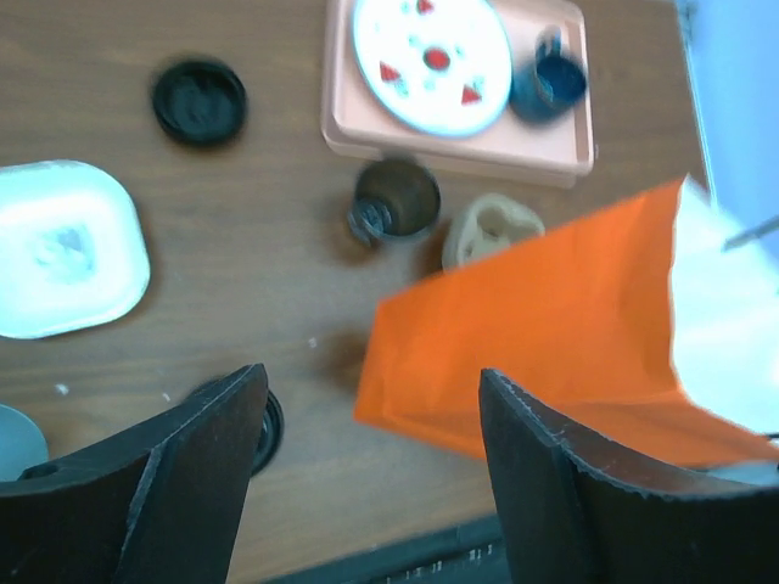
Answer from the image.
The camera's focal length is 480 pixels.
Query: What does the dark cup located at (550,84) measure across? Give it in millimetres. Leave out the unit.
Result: 89
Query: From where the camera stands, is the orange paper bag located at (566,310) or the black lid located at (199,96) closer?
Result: orange paper bag
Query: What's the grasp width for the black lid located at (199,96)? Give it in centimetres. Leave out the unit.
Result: 8.7
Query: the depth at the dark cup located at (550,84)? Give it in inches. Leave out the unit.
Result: 23.0
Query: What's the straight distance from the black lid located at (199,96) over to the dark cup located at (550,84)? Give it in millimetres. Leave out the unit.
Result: 410
